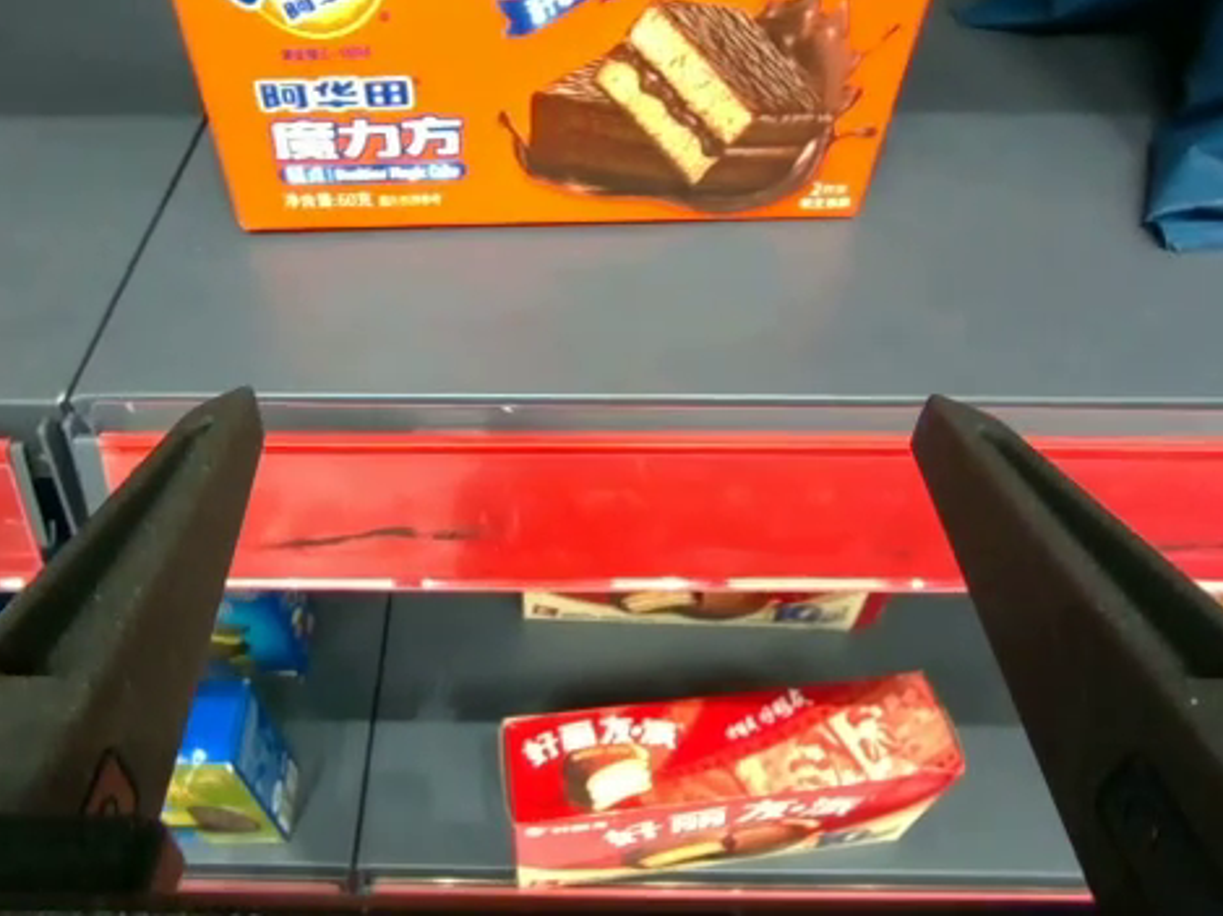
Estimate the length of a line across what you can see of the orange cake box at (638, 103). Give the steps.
Physical size ≈ 17.3 cm
Edge pixels: (207, 103), (893, 103)
Size in pixels = 893 - 207 = 686 px
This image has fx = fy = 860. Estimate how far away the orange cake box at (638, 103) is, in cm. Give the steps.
Distance = focal length × physical size / size in pixels = 860 × 17.3 / 686 = 21.7 cm
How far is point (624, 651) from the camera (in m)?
0.589
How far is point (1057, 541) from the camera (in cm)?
9.2
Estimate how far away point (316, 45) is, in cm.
20.2
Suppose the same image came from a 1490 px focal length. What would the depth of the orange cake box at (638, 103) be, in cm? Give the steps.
Distance = focal length × physical size / size in pixels = 1490 × 17.3 / 686 = 37.6 cm
